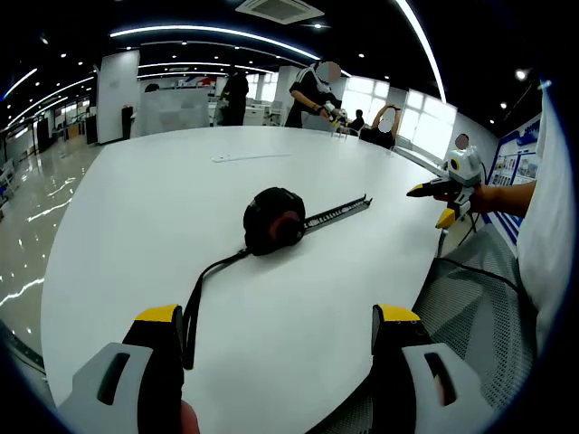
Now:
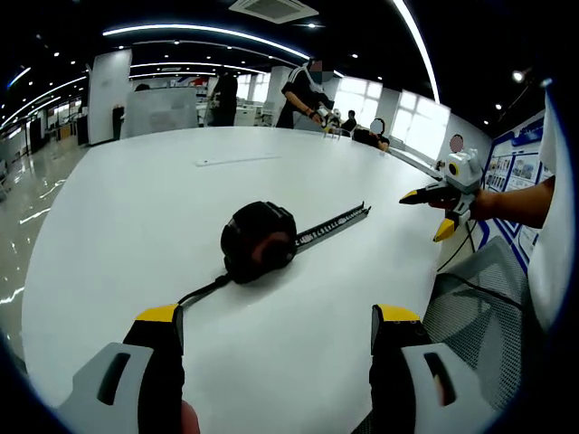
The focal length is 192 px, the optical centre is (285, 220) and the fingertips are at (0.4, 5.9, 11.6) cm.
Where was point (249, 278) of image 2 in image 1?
[265, 251]
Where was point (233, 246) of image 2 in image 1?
[253, 223]
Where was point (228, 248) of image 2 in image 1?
[249, 224]
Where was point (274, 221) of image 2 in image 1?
[287, 202]
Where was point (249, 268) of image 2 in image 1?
[265, 242]
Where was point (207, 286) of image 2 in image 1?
[231, 257]
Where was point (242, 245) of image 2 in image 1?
[260, 222]
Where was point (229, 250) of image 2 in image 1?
[249, 226]
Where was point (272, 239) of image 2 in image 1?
[285, 217]
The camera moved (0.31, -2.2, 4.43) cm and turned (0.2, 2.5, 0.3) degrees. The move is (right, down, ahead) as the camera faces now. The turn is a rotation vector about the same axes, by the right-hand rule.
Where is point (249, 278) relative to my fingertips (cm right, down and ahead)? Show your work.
Match in image 1: (265, 251)
Lens distortion: small
Without the rotation = (265, 251) rotated by (-0.2, -2.5, -0.3) degrees = (257, 252)
Parallax in y = 252 - 278 = -26 px
Pixels from centre = 252 - 220 = 32 px
Depth = (focal length · move down - pixels from centre · move ahead) / parallax = (192 · (-2.2) - 32 · 4.43) / (-26) = (-422.4 - 141.76) / (-26) = -564.16 / (-26) = 21.7 cm
Right of the camera ≈ -4.3 cm
Down from the camera ≈ 6.8 cm
From the fingertips = (right, down, depth) - fingertips = (-4.3, 6.8, 21.7) - (0.4, 5.9, 11.6) = (-4.7, 0.9, 10.1) cm
Between the fingers? no
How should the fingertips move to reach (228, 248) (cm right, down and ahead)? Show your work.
Match in image 1: (249, 224)
Lens distortion: small
Without the rotation = (249, 224) rotated by (-0.2, -2.5, -0.3) degrees = (240, 225)
Parallax in y = 225 - 248 = -23 px
Pixels from centre = 225 - 220 = 5 px
Depth = (focal length · move down - pixels from centre · move ahead) / parallax = (192 · (-2.2) - 5 · 4.43) / (-23) = (-422.4 - 22.15) / (-23) = -444.55 / (-23) = 19.3 cm
Right of the camera ≈ -5.9 cm
Down from the camera ≈ 2.9 cm
From the fingertips = (right, down, depth) - fingertips = (-5.9, 2.9, 19.3) - (0.4, 5.9, 11.6) = (-6.3, -3.0, 7.7) cm
Between the fingers? no
